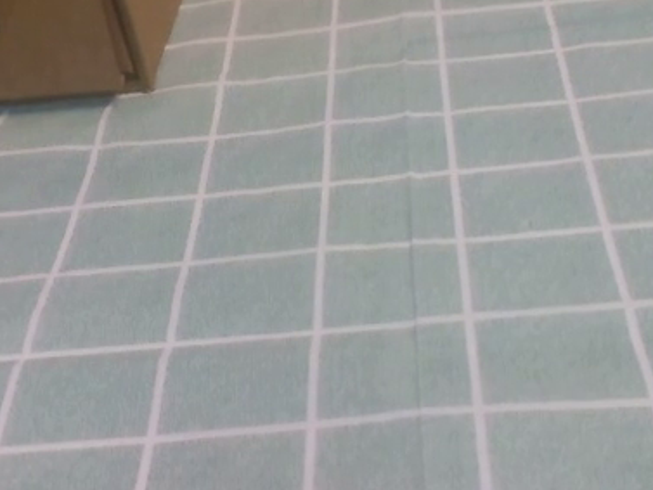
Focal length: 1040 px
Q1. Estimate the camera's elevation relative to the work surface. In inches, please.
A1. 8.9 inches.

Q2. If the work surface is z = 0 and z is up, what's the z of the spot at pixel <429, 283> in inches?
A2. 0.0 inches.

